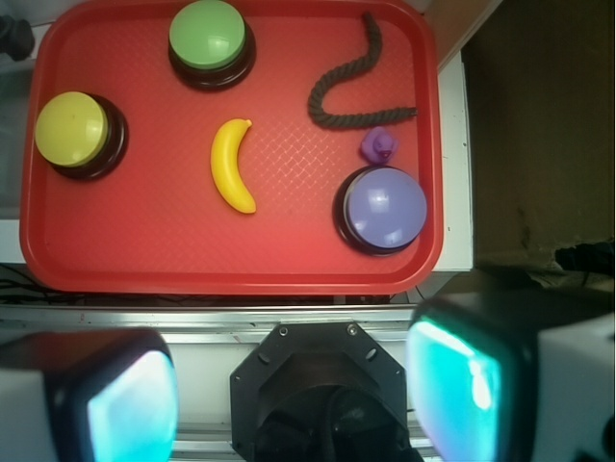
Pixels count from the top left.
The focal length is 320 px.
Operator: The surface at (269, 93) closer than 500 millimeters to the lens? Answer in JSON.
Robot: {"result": true}
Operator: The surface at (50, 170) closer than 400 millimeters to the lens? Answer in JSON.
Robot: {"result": true}
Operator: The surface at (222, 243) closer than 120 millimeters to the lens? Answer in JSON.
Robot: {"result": false}
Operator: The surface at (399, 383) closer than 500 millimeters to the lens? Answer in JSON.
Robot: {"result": true}
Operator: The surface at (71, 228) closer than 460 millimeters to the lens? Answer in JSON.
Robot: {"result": true}
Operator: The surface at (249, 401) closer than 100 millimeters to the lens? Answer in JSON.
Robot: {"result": false}
